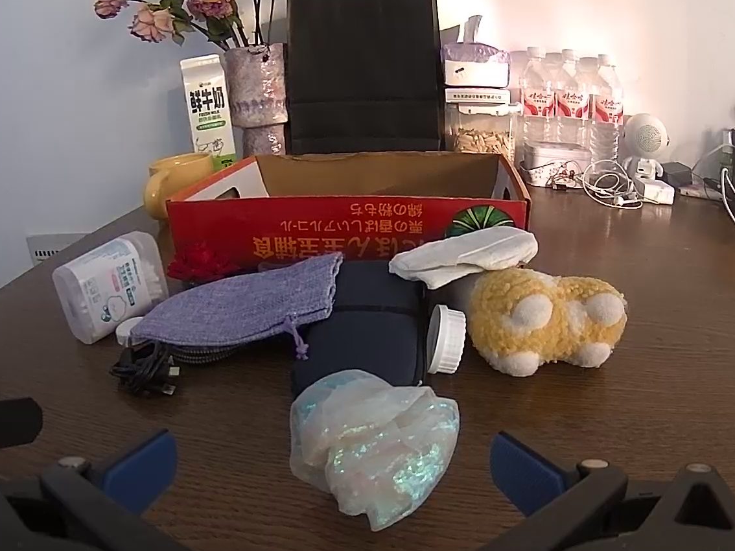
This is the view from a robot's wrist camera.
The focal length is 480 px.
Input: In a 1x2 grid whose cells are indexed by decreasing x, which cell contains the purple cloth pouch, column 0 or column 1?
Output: Column 1.
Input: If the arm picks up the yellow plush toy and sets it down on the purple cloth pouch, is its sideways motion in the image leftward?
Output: Yes.
